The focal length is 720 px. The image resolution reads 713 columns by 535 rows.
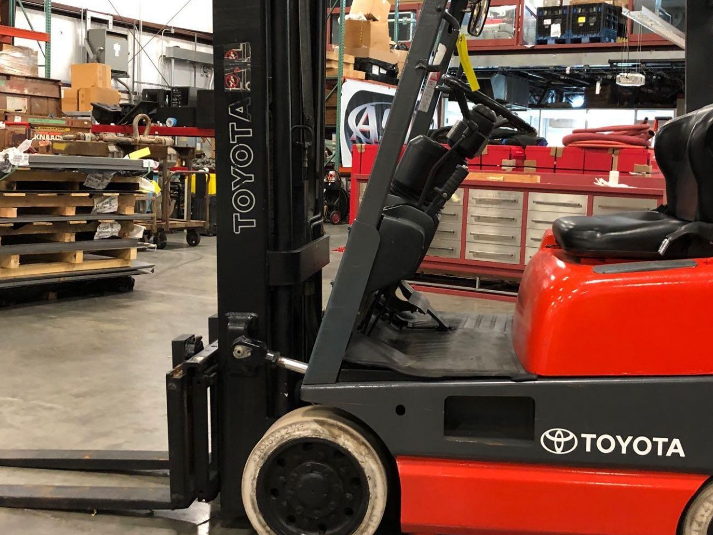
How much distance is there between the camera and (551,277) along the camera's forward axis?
2.38 meters

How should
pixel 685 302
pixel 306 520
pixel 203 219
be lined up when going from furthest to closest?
pixel 203 219 → pixel 306 520 → pixel 685 302

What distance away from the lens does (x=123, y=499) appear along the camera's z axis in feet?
9.47

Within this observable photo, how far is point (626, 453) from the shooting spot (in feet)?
7.51

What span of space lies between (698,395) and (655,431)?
174mm

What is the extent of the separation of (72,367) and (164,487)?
2.15 m

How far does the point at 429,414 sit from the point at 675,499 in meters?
0.82

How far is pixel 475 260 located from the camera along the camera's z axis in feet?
25.9

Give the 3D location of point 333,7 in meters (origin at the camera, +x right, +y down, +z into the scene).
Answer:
(-0.54, -6.12, 16.79)

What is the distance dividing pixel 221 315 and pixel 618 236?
1485mm

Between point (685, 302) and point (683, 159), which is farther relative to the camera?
point (683, 159)

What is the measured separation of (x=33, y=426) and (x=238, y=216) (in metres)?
2.02

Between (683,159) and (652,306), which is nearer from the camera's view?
(652,306)

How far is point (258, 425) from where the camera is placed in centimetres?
278

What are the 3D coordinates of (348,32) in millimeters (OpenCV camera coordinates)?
(-159, -4529, 13750)

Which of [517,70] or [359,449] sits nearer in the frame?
[359,449]

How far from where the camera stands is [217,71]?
263 centimetres

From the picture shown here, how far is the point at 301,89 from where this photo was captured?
284 cm

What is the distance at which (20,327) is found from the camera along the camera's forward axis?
6048 millimetres

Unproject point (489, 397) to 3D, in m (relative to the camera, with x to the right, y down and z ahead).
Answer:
(0.46, 0.44, 2.48)

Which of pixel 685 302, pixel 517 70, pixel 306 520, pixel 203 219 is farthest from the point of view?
pixel 517 70

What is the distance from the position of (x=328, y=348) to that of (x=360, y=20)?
482 inches

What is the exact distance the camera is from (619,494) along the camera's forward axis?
7.54 feet
